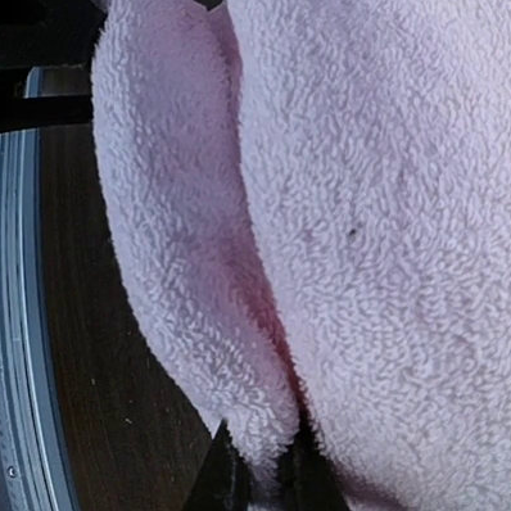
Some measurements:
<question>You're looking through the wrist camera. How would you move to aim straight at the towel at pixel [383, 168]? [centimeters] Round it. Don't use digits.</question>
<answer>right by two centimetres / up by six centimetres</answer>
